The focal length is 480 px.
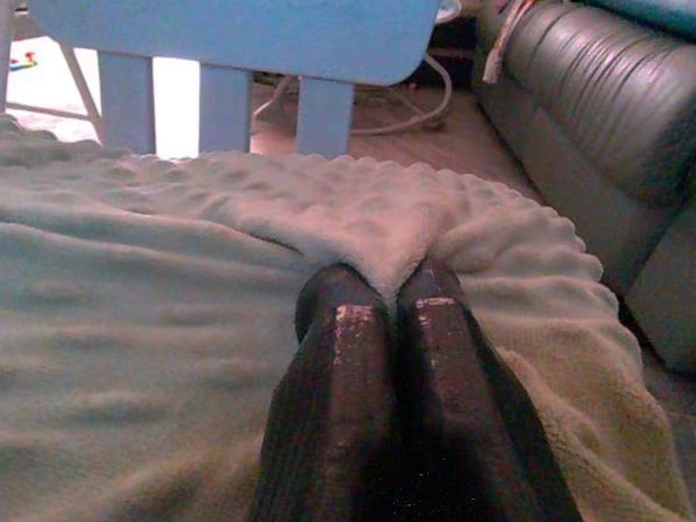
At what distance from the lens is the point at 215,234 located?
11.7 cm

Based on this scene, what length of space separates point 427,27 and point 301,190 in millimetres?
248

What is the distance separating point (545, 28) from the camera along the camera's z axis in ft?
3.431

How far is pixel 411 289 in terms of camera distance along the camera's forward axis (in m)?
0.084

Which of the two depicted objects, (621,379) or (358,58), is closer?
(621,379)

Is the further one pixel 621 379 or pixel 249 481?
pixel 621 379

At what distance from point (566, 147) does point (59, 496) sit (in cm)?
102.7

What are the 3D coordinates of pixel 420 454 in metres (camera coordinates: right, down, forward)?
(0.009, 0.025, 0.061)

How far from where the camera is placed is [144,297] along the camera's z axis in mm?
107

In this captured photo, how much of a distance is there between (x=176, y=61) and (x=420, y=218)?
1.119ft

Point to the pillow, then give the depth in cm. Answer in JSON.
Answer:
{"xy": [369, 223], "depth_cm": 11.3}

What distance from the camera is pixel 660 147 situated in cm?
67.5

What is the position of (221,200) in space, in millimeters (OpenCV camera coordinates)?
(-38, -18, 143)

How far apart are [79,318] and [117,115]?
365 mm

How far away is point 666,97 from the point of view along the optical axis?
66.8cm

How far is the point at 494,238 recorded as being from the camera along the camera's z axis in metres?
0.141

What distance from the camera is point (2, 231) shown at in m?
0.112

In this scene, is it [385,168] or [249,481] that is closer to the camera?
[249,481]
